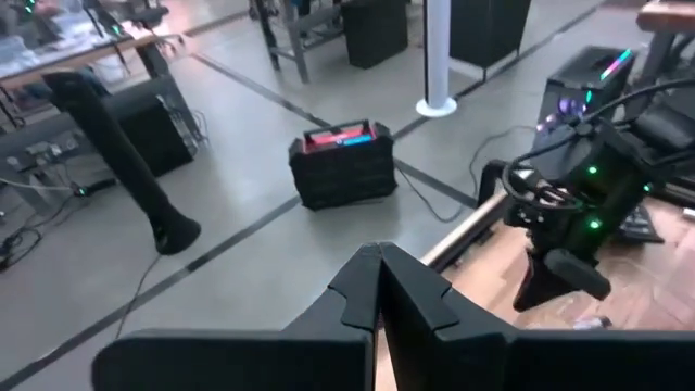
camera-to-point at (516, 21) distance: 3.11 m
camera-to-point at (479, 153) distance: 2.36 m
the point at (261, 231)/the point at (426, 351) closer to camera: the point at (426, 351)
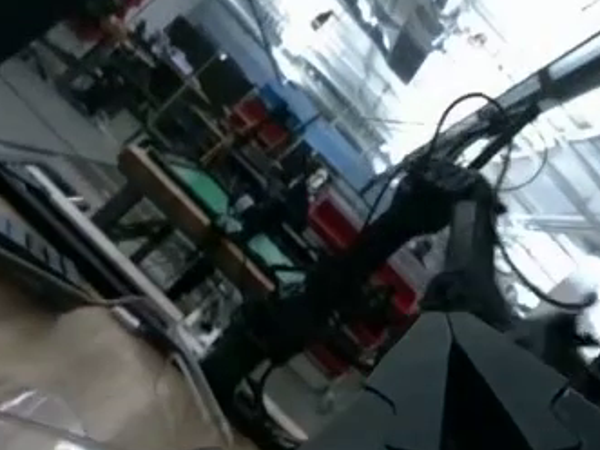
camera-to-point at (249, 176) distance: 3.58 m
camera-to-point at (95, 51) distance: 6.23 m
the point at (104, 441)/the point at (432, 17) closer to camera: the point at (104, 441)
